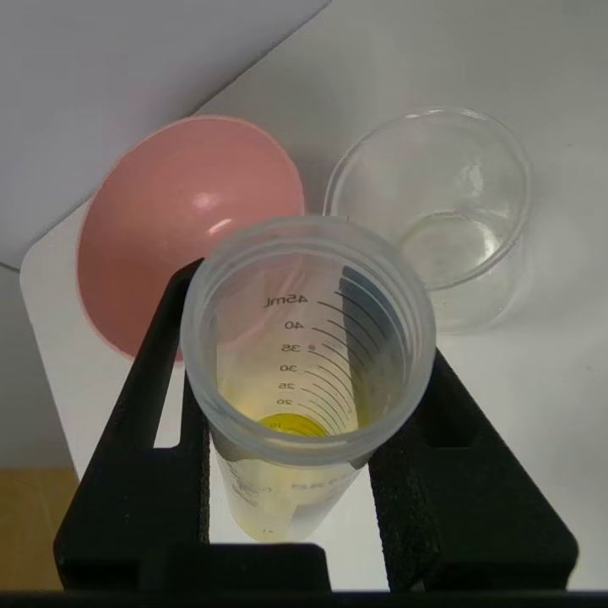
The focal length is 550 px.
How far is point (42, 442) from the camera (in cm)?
85.9
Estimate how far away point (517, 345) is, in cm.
28.8
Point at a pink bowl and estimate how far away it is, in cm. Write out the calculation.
Pixel: (205, 180)
Endpoints: (80, 296), (270, 136)
Apparent size = √((270 - 80)² + (296 - 136)²) = 248 px
Actual size ≈ 14.6 cm
Depth = focal length × actual size / apparent size = 550 × 14.6 / 248 = 32.4 cm
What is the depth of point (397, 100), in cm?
35.4
